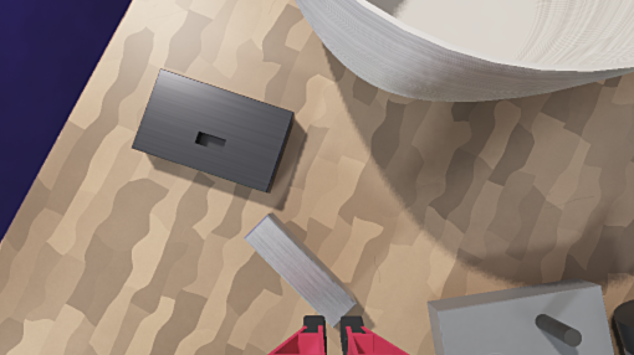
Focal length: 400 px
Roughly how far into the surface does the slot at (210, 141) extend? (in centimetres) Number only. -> 0.8
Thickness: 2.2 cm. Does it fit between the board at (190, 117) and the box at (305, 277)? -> no
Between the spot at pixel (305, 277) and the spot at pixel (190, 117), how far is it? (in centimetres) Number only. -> 9.8
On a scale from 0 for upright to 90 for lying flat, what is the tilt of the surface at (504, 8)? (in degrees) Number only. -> 90
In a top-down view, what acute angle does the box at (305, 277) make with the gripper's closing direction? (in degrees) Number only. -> 44
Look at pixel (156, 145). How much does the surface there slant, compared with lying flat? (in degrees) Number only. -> 0
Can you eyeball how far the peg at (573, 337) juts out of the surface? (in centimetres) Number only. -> 2.2
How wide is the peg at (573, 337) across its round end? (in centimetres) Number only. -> 0.8
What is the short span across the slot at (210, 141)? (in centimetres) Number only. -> 0.6
